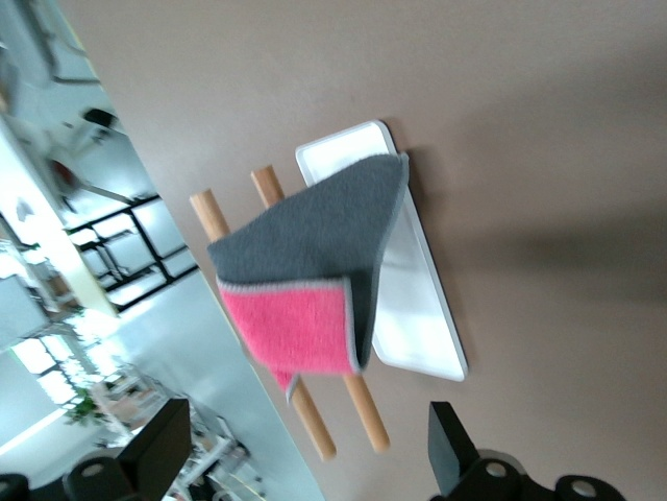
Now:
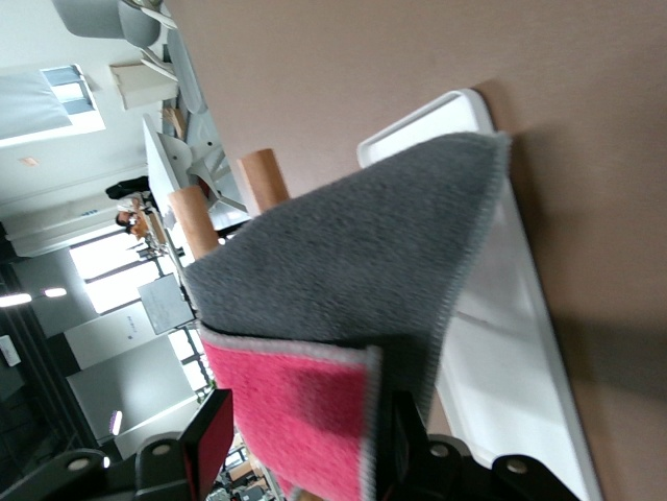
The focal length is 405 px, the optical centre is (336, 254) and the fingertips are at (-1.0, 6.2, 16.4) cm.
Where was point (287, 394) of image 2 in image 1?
[293, 313]
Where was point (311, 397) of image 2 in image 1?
[311, 311]
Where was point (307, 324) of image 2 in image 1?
[305, 269]
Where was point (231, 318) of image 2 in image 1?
[250, 274]
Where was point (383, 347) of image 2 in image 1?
[349, 275]
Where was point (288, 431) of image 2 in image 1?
[295, 337]
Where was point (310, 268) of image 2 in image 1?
[305, 237]
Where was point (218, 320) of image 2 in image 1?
[239, 277]
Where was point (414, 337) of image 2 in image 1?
[364, 269]
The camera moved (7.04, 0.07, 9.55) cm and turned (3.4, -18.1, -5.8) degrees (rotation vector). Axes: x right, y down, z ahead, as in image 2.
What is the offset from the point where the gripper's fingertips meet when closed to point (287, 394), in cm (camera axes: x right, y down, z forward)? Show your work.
Match in image 1: (293, 313)
Lens distortion: small
Without the rotation = (293, 313) rotated by (-3.4, 18.1, 5.8) degrees = (415, 341)
Disparity in x = 415 − 287 = 128 px
Pixels from centre = 415 − 336 = 79 px
Depth = (focal length × move right − pixels from centre × move ahead) ÷ disparity = (405 × 7.04 − 79 × 9.55) ÷ 128 = (2851.2 − 754.45) ÷ 128 = 2096.75 ÷ 128 = 16.4 cm
Right of the camera = (x − centre x) × depth ÷ focal length = (287 − 336) × 16.4 ÷ 405 = -2.0 cm
Down from the camera = (y − centre y) × depth ÷ focal length = (394 − 254) × 16.4 ÷ 405 = 5.7 cm
Offset = (right, down, depth) − fingertips = (-2.0, 5.7, 16.4) − (-1.0, 6.2, 16.4) = (-1.0, -0.5, 0.0) cm
Between the fingers? yes
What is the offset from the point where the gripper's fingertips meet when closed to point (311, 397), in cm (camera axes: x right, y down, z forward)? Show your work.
Match in image 1: (311, 311)
Lens distortion: small
Without the rotation = (311, 311) rotated by (-3.4, 18.1, 5.8) degrees = (434, 342)
Disparity in x = 434 − 311 = 123 px
Pixels from centre = 434 − 336 = 98 px
Depth = (focal length × move right − pixels from centre × move ahead) ÷ disparity = (405 × 7.04 − 98 × 9.55) ÷ 123 = (2851.2 − 935.9) ÷ 123 = 1915.3 ÷ 123 = 15.6 cm
Right of the camera = (x − centre x) × depth ÷ focal length = (311 − 336) × 15.6 ÷ 405 = -1.0 cm
Down from the camera = (y − centre y) × depth ÷ focal length = (397 − 254) × 15.6 ÷ 405 = 5.5 cm
Offset = (right, down, depth) − fingertips = (-1.0, 5.5, 15.6) − (-1.0, 6.2, 16.4) = (0.0, -0.7, -0.8) cm
Between the fingers? yes
